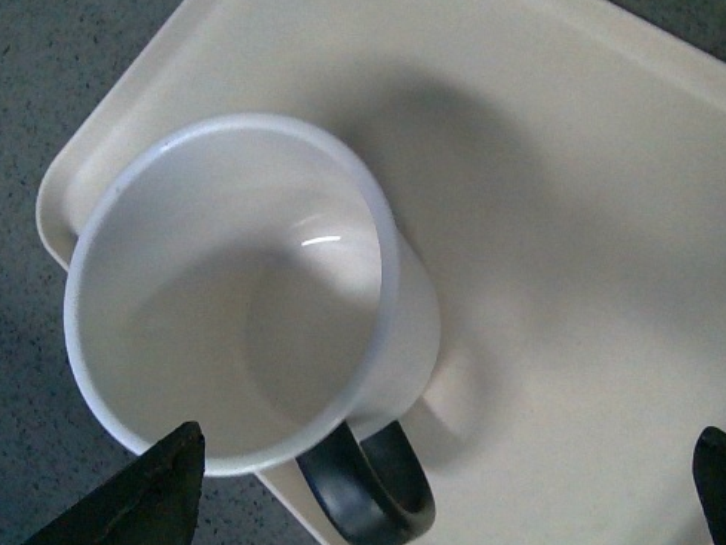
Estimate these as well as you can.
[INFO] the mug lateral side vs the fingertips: left
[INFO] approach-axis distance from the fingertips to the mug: 13 centimeters
